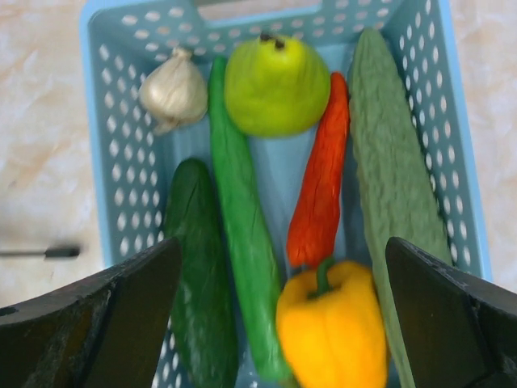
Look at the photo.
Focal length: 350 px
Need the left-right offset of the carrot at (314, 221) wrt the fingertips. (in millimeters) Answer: Right by 19 mm
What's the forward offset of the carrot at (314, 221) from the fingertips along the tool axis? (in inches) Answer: 2.4 in
